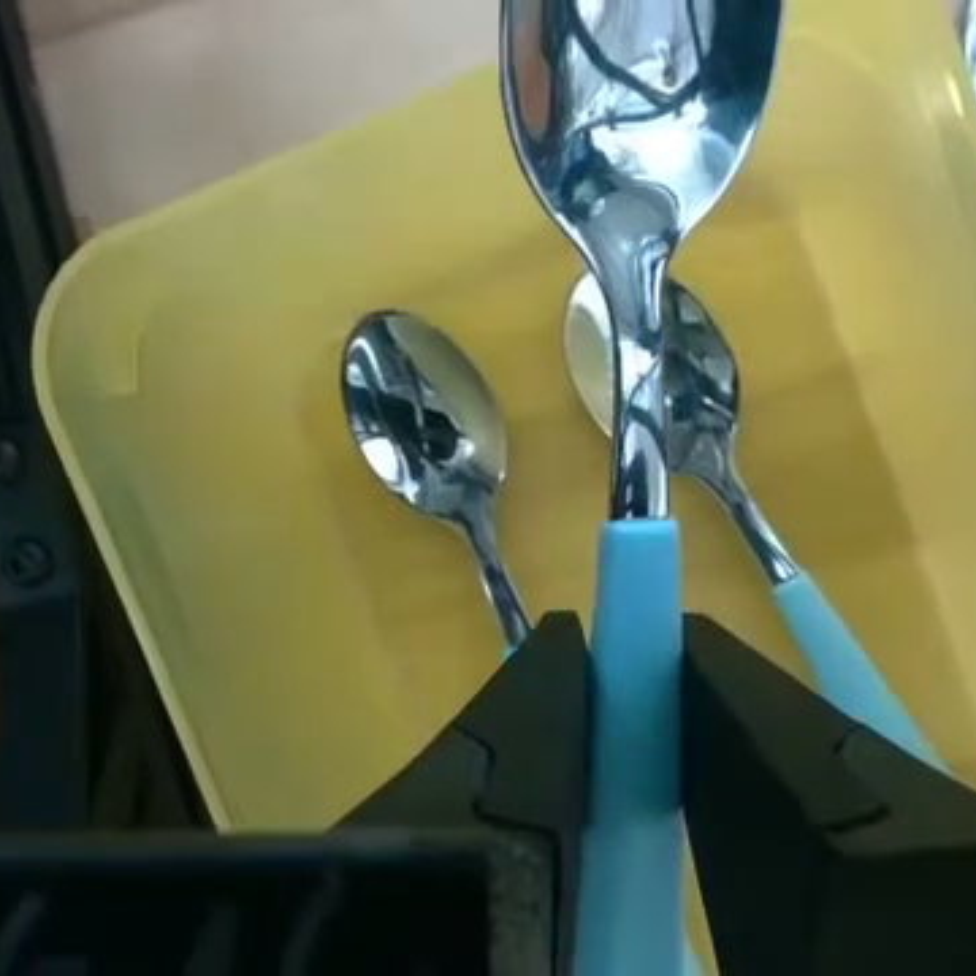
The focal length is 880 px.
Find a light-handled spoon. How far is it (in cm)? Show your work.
Position in the image: (416, 394)
Edges: (410, 504), (505, 435)
Size in pixels = sqrt((505 - 410)^2 + (504 - 435)^2) = 117 px
Physical size ≈ 2.3 cm
Distance from the camera = focal length * physical size / size in pixels = 880 * 2.3 / 117 = 17.3 cm
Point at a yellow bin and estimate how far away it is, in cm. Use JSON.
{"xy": [313, 619], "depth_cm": 18.6}
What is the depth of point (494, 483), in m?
0.169
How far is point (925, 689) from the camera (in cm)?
17.4
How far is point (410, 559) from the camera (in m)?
0.183
